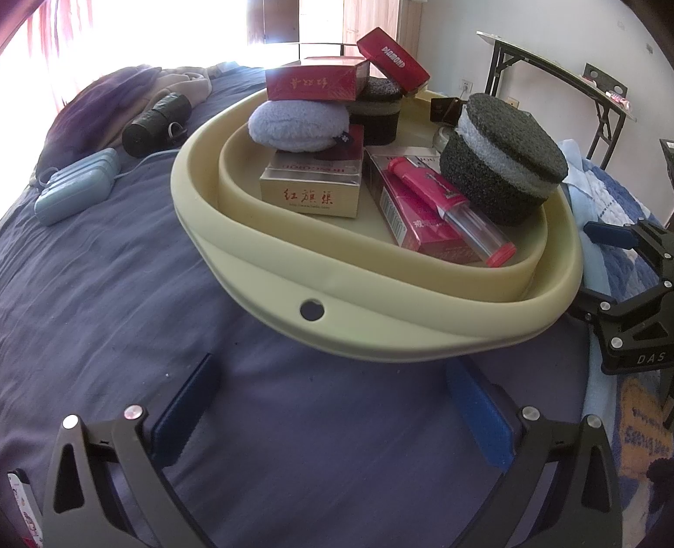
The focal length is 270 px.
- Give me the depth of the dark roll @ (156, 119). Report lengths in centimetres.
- 19.9 cm.
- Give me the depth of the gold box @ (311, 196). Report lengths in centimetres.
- 11.6 cm.
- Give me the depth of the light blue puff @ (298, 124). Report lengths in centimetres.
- 10.5 cm.
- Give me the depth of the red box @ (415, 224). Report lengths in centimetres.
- 10.3 cm.
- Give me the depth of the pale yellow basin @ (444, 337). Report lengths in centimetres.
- 6.4 cm.
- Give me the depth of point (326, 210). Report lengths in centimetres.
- 12.2 cm.
